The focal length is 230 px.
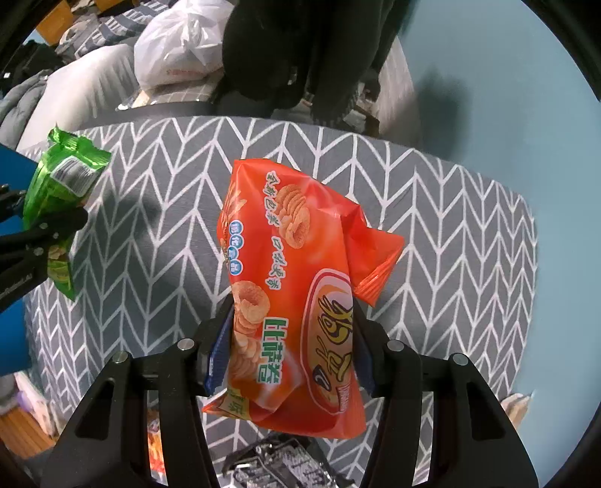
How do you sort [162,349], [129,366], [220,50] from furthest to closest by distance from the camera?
[220,50], [162,349], [129,366]

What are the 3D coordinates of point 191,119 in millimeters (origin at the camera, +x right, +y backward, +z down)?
(-86, -168, -108)

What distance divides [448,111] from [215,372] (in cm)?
56.0

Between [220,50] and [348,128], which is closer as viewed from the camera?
[220,50]

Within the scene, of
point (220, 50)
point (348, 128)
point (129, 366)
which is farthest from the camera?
point (348, 128)

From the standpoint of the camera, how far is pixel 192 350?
7.1 centimetres

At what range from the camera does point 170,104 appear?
25.0 centimetres

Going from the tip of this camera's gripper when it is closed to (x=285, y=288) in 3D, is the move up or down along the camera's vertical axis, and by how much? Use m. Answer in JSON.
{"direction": "up", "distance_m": 0.018}

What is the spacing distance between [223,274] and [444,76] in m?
0.585

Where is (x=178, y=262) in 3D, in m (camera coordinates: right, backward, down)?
(-0.081, -0.155, 0.014)

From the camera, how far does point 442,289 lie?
0.152 metres

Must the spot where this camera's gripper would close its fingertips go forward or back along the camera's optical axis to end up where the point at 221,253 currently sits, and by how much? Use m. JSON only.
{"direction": "forward", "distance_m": 0.026}

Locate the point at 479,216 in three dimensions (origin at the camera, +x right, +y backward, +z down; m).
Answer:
(0.172, -0.158, -0.025)

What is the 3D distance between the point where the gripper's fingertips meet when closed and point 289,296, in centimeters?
4.0

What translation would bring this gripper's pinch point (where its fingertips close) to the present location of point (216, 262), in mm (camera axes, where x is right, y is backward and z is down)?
(-52, -26, -23)

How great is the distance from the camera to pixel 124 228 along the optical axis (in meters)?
0.158

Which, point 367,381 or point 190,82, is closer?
point 367,381

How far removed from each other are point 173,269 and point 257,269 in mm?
95

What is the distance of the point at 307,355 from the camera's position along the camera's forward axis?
89 millimetres

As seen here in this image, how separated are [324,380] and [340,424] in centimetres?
3.0

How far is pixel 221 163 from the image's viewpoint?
16.3 centimetres

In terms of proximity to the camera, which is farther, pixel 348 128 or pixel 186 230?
pixel 348 128

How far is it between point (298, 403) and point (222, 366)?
0.125ft

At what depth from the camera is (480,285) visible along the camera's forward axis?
0.152 metres

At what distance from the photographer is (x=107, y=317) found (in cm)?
14.8

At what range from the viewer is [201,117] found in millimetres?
168

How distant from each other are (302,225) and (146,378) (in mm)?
84
